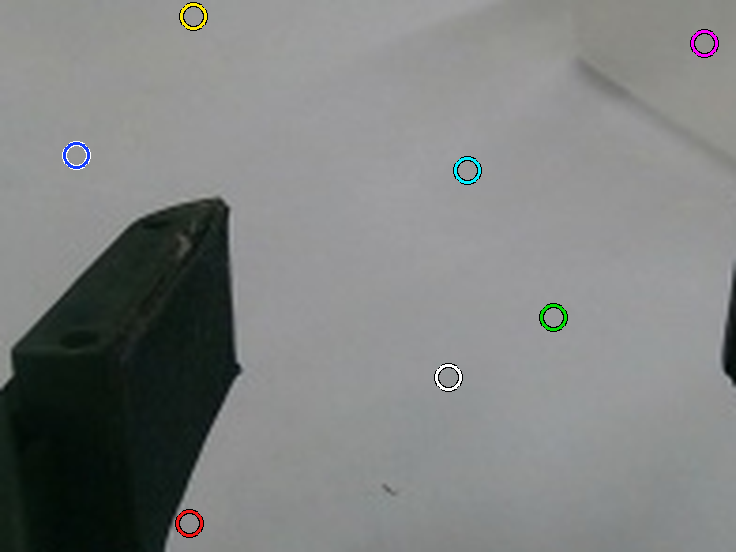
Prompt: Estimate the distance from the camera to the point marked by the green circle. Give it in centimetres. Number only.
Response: 22.3

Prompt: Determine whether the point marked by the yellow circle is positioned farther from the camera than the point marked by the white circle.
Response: yes

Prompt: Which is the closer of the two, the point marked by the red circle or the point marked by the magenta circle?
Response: point marked by the red circle

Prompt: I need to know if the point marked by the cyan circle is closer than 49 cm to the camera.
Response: yes

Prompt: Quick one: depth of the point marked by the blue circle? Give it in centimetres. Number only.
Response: 30.4

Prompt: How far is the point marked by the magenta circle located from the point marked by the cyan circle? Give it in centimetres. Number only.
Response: 8.3

